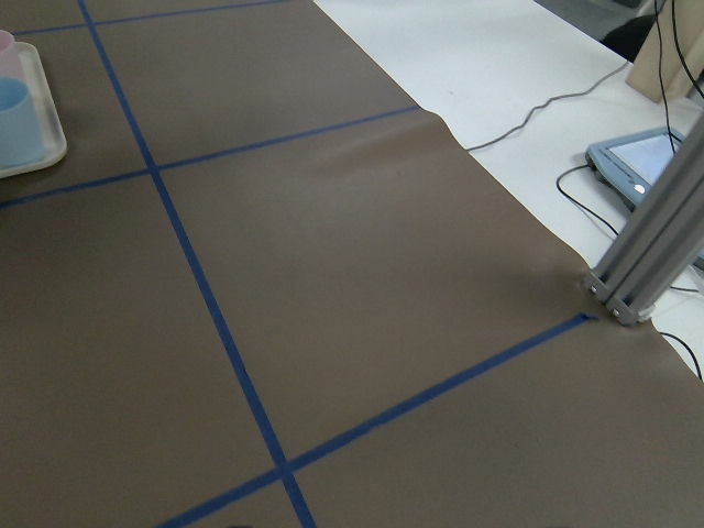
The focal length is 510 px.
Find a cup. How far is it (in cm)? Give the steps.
Location: (20, 132)
Edge pixels: (21, 81), (21, 164)
Size in the image = 164 − 81 = 83 px
Physical size ≈ 9.2 cm
Depth = focal length × physical size ÷ size in the image = 510 × 9.2 ÷ 83 = 56.5 cm
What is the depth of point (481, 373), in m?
0.481
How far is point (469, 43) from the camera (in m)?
1.154
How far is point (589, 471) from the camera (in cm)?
42.9
